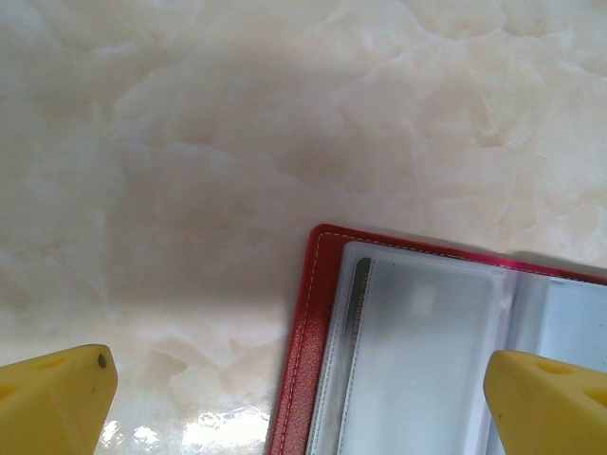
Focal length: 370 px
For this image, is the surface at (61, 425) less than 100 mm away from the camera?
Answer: yep
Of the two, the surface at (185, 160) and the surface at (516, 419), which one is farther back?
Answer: My answer is the surface at (185, 160).
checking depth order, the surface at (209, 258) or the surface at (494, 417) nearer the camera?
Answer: The surface at (494, 417) is nearer.
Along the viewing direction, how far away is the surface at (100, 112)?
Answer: Around 123 mm.
